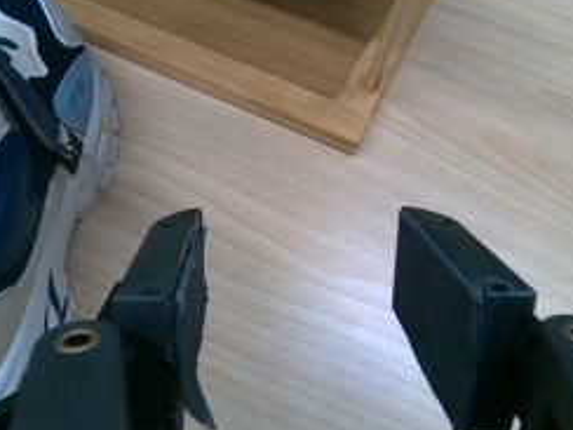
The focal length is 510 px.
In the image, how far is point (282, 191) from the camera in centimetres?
24.2

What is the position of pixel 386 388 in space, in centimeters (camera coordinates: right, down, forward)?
(3.8, 6.7, 20.0)

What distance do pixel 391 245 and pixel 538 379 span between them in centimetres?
16.5

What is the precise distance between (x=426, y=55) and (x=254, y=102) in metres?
0.115

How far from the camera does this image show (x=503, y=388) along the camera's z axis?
77mm

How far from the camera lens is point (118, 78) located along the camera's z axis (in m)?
0.267

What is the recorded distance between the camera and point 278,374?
0.198 meters

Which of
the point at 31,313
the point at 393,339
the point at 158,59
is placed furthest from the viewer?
the point at 158,59

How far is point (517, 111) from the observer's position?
28.9 centimetres

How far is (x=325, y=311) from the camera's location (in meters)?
0.213

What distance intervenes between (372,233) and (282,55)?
0.380ft

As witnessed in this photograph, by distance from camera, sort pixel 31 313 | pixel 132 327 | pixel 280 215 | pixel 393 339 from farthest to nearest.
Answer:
1. pixel 280 215
2. pixel 393 339
3. pixel 31 313
4. pixel 132 327

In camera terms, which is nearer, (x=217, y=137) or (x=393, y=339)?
(x=393, y=339)

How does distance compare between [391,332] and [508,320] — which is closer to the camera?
[508,320]

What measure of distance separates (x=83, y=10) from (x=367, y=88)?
0.162 meters

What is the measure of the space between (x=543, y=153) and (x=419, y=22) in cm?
10.9

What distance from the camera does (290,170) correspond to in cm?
24.9

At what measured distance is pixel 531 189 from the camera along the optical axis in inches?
10.31

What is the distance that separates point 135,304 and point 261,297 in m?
0.143

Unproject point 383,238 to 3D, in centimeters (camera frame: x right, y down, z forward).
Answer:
(4.4, 1.1, 23.6)

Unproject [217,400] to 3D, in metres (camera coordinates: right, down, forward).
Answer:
(-0.026, 0.069, 0.189)

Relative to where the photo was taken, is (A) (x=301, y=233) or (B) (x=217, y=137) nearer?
(A) (x=301, y=233)

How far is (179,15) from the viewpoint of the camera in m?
0.291
